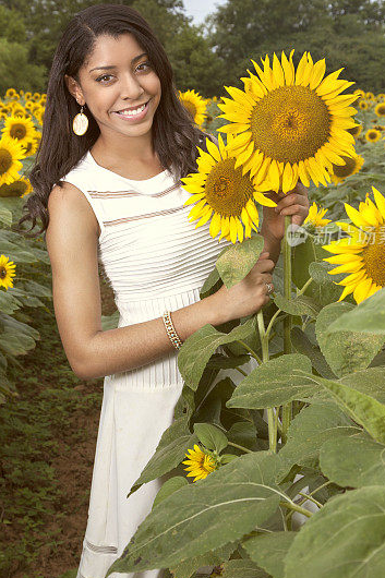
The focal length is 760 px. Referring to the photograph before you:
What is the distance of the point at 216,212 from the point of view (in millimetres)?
1192

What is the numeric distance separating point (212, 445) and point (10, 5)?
72.5 metres

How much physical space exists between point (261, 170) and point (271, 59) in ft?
0.60

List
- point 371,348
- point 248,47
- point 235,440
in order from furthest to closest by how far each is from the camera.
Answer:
point 248,47, point 235,440, point 371,348

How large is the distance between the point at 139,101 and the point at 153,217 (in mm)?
317

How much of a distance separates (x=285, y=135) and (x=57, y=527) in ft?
8.83

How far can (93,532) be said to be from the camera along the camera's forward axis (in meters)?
2.21

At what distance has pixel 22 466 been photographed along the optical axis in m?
3.81

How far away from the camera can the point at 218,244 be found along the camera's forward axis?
2172mm

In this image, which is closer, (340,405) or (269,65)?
(340,405)

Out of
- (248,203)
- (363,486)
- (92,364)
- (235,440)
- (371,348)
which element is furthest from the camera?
(92,364)

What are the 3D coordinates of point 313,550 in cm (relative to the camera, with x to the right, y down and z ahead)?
(9, 19, 58)

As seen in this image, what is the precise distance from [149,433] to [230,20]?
35.6 metres

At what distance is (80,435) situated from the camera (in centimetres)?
422

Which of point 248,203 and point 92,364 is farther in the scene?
point 92,364

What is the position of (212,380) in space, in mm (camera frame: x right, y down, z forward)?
(37, 174, 1482)

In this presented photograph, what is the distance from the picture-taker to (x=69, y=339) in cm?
196

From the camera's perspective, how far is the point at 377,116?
365 inches

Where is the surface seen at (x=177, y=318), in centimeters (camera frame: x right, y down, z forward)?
(-4, 7, 179)

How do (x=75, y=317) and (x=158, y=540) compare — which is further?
(x=75, y=317)

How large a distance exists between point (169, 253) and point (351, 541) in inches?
61.3

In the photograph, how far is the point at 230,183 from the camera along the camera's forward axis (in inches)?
45.7

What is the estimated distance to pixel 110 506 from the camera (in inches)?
86.6
